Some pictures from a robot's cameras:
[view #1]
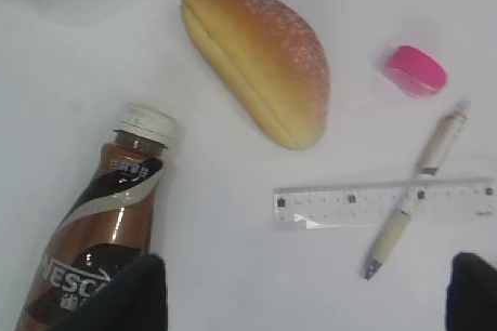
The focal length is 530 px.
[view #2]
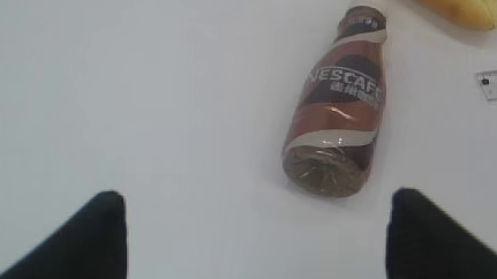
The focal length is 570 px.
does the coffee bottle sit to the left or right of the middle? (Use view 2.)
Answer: Right.
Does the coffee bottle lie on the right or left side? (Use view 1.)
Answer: Left.
